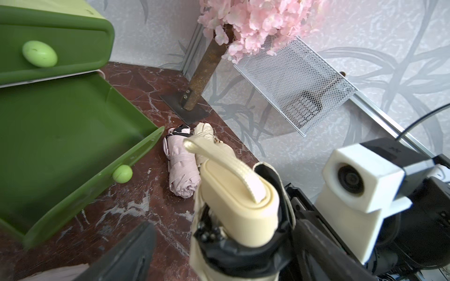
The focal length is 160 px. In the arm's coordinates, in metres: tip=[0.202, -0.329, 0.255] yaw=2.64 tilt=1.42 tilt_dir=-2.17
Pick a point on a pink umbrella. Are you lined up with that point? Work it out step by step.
Pink umbrella: at (181, 168)
Going straight down, the gripper lands at: (224, 228)
Error right in the image ≈ 0.009 m (as if seen from straight overhead; perspective puts the point's pixel left of the landing spot)
Error up in the image ≈ 0.199 m
Image right, in the arm's axes = (cos(yaw), sin(yaw)) = (cos(2.64), sin(2.64)) = (-0.877, 0.481)
Image up, in the arm's axes = (-sin(yaw), cos(yaw)) = (-0.481, -0.877)
Move = error right × image right + error up × image up = 0.009 × (-0.877, 0.481) + 0.199 × (-0.481, -0.877) = (-0.104, -0.170) m
Goal = tip + move = (0.202, -0.329) + (-0.104, -0.170) = (0.098, -0.499) m
Length of the move = √((-0.104)² + (-0.170)²) = 0.199 m
Lined up (within 0.02 m)? 0.199 ≥ 0.02, so no
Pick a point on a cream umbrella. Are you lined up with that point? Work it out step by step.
Cream umbrella: at (237, 194)
Going straight down, the gripper lands at: (224, 228)
Error right in the image ≈ -0.012 m (as if seen from straight overhead; perspective puts the point's pixel right of the landing spot)
Error up in the image ≈ 0.000 m
Image right, in the arm's axes = (cos(yaw), sin(yaw)) = (cos(2.64), sin(2.64)) = (-0.877, 0.481)
Image up, in the arm's axes = (-sin(yaw), cos(yaw)) = (-0.481, -0.877)
Move = error right × image right + error up × image up = -0.012 × (-0.877, 0.481) + 0.000 × (-0.481, -0.877) = (0.011, -0.006) m
Goal = tip + move = (0.202, -0.329) + (0.011, -0.006) = (0.213, -0.335) m
Length of the move = √(0.011² + (-0.006)²) = 0.013 m
Lined up (within 0.02 m)? 0.013 < 0.02, so yes
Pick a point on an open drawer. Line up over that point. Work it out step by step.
Open drawer: at (60, 136)
Going straight down, the gripper lands at: (224, 228)
Error right in the image ≈ -0.182 m
Error up in the image ≈ 0.145 m
Image right, in the arm's axes = (cos(yaw), sin(yaw)) = (cos(2.64), sin(2.64)) = (-0.877, 0.481)
Image up, in the arm's axes = (-sin(yaw), cos(yaw)) = (-0.481, -0.877)
Move = error right × image right + error up × image up = -0.182 × (-0.877, 0.481) + 0.145 × (-0.481, -0.877) = (0.090, -0.215) m
Goal = tip + move = (0.202, -0.329) + (0.090, -0.215) = (0.292, -0.544) m
Length of the move = √(0.090² + (-0.215)²) = 0.233 m
Lined up before moving (within 0.02 m)? 0.233 ≥ 0.02, so no
